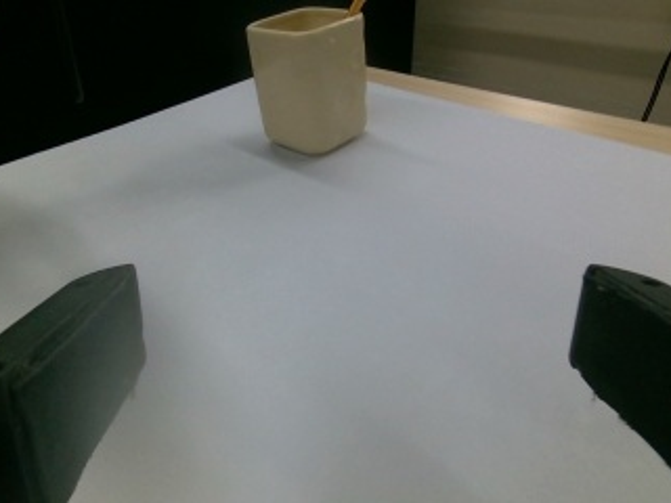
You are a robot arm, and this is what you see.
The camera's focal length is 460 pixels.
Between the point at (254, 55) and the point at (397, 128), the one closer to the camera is the point at (254, 55).
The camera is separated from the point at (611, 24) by 126.2 cm.
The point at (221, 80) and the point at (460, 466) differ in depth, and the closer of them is the point at (460, 466).
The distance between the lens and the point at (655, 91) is 127.1 cm.
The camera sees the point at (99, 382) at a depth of 7.2 cm.
